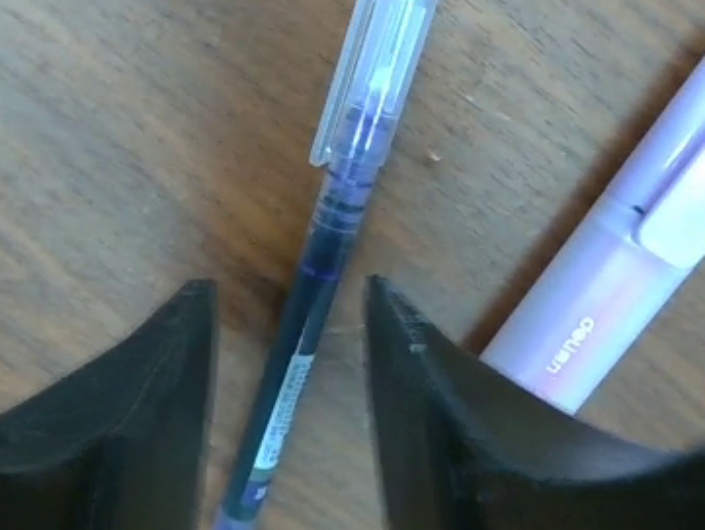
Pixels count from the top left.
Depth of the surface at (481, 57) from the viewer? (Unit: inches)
6.1
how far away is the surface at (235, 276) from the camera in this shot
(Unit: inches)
6.6
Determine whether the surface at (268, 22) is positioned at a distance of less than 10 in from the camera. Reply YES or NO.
YES.
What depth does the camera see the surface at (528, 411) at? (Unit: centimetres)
8.6
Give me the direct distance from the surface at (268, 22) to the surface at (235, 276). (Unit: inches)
2.2
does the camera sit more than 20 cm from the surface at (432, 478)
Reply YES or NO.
NO.
